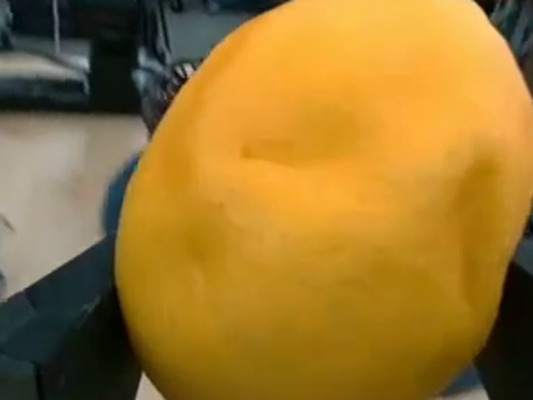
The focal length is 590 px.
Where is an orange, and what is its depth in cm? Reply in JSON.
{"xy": [321, 209], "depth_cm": 6.9}
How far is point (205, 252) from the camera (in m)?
0.071
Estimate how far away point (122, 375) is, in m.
0.083
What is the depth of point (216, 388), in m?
0.071
